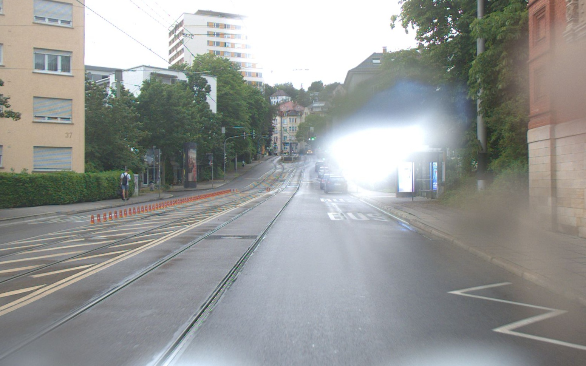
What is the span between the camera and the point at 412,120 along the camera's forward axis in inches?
1157

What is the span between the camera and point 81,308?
23.5 feet

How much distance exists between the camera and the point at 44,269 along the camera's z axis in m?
10.3

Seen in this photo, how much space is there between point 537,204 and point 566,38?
4.35 m

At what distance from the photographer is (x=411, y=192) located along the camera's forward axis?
118 feet

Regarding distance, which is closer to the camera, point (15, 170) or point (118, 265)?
point (118, 265)

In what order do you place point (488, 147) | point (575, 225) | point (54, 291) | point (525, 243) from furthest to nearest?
point (488, 147)
point (575, 225)
point (525, 243)
point (54, 291)

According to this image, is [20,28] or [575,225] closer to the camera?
[575,225]

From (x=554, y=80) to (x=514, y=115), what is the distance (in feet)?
21.6

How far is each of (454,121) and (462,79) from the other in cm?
238

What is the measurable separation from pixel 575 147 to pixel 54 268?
11490 mm

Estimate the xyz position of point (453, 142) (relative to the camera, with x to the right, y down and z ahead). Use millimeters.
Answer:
(7208, -1719, 27156)

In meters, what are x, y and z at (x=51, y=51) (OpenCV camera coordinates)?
(-14.24, -7.45, 36.43)

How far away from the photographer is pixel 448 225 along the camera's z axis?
1781cm

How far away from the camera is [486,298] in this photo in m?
7.75

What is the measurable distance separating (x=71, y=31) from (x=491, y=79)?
25621 mm

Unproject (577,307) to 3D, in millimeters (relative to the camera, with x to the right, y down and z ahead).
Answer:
(3433, 1429, 7275)

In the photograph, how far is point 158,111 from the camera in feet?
197

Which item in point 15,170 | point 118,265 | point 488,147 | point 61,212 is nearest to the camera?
point 118,265

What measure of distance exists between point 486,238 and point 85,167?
1141 inches

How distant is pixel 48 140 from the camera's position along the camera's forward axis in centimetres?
3635

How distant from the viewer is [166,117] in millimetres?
58486

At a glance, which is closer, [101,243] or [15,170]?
[101,243]
